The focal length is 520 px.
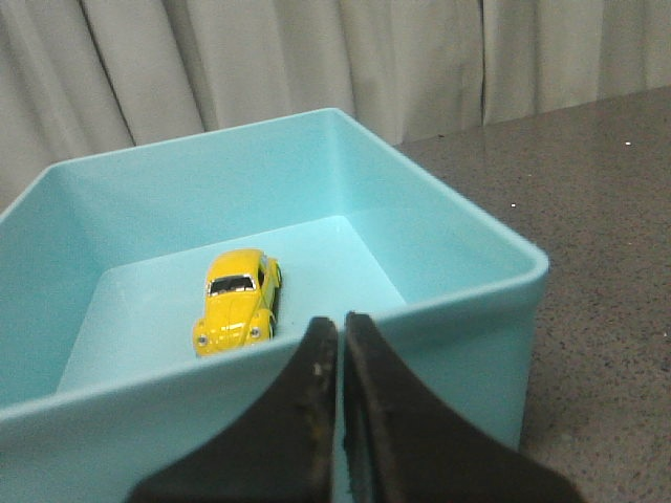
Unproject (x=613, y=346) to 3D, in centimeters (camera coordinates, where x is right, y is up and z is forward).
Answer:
(15.0, -6.3, 28.2)

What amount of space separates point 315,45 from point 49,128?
31.6cm

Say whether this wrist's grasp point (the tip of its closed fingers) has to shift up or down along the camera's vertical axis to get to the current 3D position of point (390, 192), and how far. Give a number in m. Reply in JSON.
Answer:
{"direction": "up", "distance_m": 0.057}

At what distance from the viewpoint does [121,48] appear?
0.558 meters

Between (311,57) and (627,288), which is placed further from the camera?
(311,57)

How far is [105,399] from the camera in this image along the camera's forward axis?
0.147 meters

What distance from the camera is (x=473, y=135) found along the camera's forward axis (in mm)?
655

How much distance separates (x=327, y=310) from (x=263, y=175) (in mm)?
154

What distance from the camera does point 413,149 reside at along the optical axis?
0.646 m

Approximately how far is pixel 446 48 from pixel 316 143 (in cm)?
26.7

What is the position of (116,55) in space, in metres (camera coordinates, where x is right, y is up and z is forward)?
(-0.236, 0.188, 0.560)

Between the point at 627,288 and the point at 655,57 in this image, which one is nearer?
the point at 627,288

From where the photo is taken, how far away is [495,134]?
64.6 cm

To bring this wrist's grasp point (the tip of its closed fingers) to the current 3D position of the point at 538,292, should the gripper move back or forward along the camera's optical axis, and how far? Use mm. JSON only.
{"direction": "forward", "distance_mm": 55}

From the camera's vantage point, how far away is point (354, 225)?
0.448m

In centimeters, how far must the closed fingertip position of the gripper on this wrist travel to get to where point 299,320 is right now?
23.4

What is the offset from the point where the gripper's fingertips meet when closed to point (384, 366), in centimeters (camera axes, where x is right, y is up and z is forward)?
(0.8, 1.0, -2.9)

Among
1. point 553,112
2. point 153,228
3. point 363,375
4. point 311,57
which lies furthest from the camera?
point 553,112

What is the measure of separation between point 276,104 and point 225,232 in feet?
0.734

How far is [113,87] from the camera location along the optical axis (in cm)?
58.2

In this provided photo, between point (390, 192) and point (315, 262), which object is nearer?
point (390, 192)

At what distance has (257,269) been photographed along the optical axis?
1.116 feet

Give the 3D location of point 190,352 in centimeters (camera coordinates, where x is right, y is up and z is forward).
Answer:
(-9.3, -7.8, 33.2)

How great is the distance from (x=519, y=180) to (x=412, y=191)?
0.864 ft

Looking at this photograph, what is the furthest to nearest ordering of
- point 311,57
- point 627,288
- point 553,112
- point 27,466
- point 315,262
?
1. point 553,112
2. point 311,57
3. point 315,262
4. point 627,288
5. point 27,466

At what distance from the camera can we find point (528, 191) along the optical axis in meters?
0.482

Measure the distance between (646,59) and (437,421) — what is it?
2.644ft
